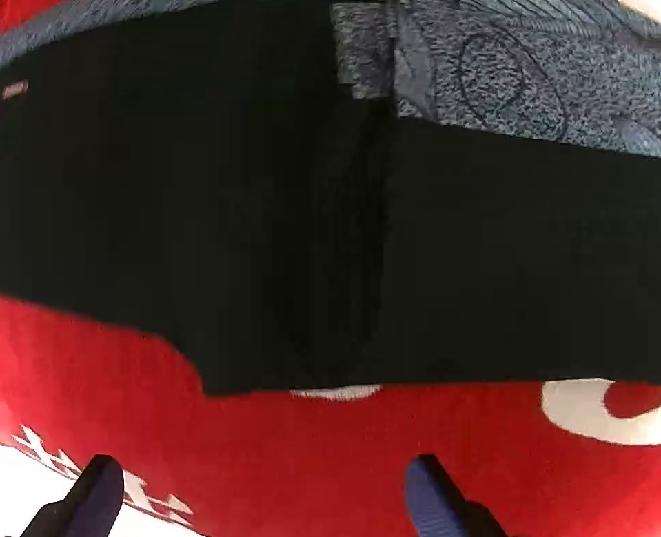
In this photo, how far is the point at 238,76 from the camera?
0.561ft

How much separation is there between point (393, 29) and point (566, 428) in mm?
204

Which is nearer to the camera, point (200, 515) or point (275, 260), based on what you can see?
point (275, 260)

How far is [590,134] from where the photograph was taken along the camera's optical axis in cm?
13.9

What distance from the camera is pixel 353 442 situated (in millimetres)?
212

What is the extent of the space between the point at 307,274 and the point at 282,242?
0.057 feet

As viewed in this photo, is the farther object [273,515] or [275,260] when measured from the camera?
[273,515]

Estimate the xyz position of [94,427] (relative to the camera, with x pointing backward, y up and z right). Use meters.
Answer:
(-0.252, -0.109, -0.166)

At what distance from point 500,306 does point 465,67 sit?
96mm

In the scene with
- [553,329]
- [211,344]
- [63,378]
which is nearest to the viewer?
[553,329]

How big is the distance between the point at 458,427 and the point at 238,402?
11.9 cm

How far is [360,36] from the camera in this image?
0.501 feet

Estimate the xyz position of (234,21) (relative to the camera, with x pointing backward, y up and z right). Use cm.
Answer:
(-16.3, 11.2, -3.7)

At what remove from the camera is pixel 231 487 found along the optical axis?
238 mm

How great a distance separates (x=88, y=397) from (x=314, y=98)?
236 millimetres

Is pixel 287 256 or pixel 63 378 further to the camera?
pixel 63 378

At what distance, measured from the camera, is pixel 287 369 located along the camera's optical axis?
7.70 inches

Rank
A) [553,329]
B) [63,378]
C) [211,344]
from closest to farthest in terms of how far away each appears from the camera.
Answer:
[553,329], [211,344], [63,378]

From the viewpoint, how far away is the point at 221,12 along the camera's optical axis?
0.16 meters

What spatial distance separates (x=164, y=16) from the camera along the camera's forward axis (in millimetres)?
167

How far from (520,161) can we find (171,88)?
0.15 metres

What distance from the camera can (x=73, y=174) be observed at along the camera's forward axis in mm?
195

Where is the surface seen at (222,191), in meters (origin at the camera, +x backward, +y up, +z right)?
(-0.183, 0.035, -0.047)
